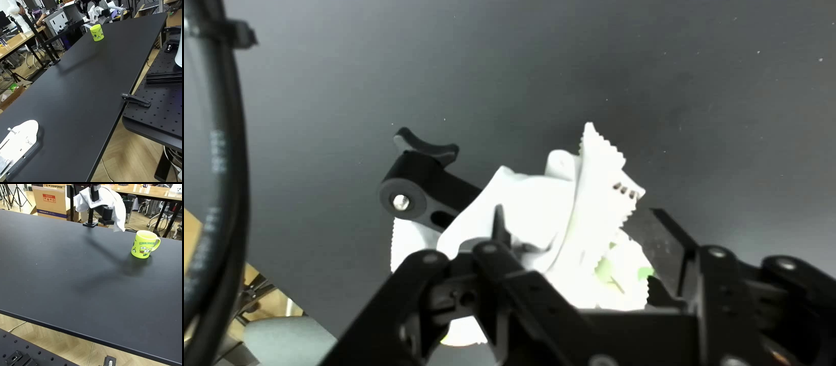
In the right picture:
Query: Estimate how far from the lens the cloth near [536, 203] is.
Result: Roughly 159 millimeters from the viewpoint.
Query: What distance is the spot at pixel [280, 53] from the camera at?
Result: It's 385 millimeters away.
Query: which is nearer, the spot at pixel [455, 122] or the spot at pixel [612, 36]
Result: Pretty sure it's the spot at pixel [612, 36].
